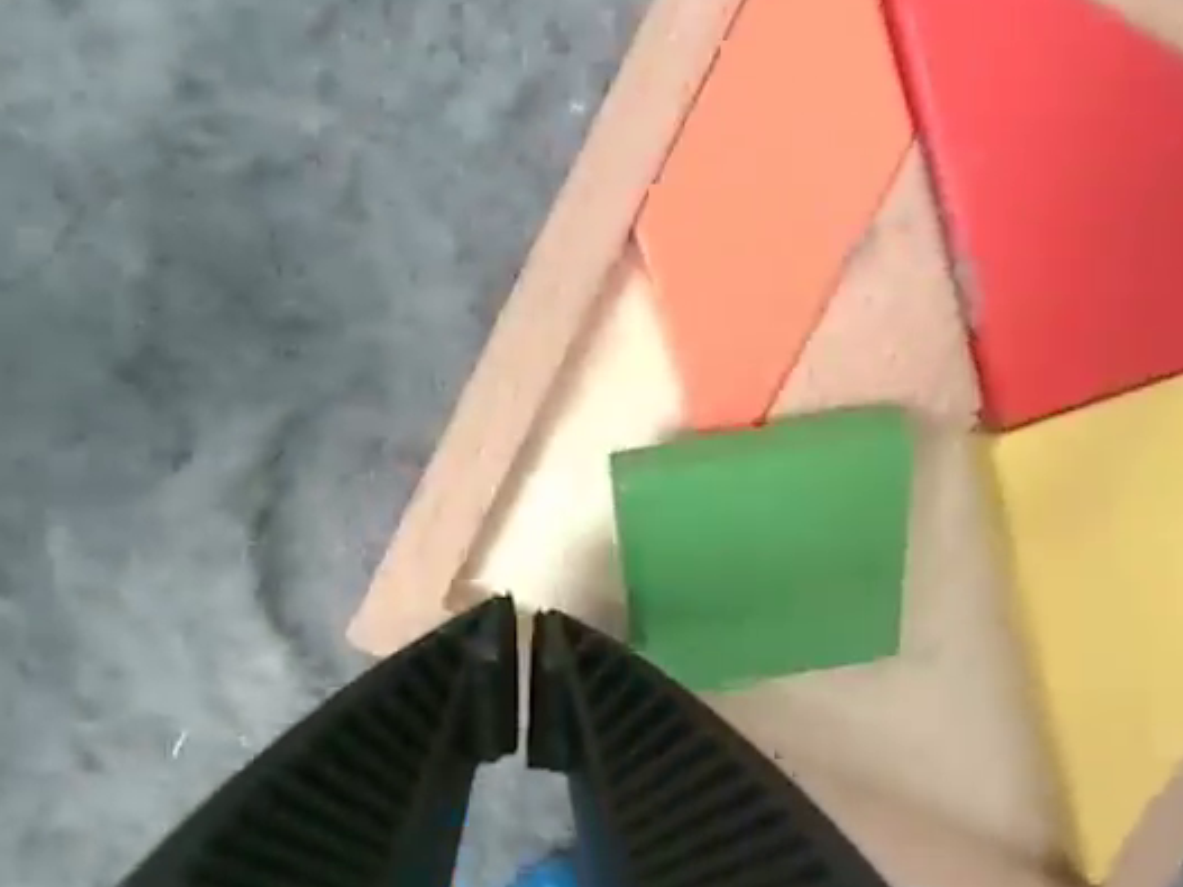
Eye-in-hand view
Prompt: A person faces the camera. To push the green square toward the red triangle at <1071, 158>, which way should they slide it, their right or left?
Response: left

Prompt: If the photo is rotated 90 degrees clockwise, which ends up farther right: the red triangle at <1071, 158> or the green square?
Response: the red triangle

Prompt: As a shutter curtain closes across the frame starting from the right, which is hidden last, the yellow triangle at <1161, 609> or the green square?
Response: the green square

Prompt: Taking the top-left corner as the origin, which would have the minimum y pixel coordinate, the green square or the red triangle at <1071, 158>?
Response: the red triangle

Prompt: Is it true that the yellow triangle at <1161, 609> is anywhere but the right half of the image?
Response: no

